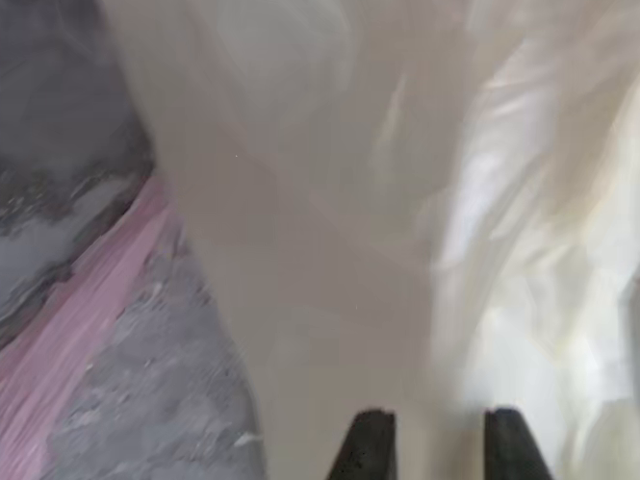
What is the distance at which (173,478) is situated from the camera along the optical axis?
328mm

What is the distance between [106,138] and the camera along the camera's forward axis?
347 mm

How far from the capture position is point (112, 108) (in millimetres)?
351

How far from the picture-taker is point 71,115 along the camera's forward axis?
0.34m

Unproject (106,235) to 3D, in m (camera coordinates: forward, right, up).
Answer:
(0.338, -0.097, 0.006)

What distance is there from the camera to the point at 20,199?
328 millimetres

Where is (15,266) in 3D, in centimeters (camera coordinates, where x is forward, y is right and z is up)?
(32.2, -12.7, -0.6)

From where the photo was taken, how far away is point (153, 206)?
1.144 ft

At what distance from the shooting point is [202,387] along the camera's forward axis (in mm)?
340

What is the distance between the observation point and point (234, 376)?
34.6cm

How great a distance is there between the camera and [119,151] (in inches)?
13.71

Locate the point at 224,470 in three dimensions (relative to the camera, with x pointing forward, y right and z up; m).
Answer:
(0.336, -0.038, -0.093)
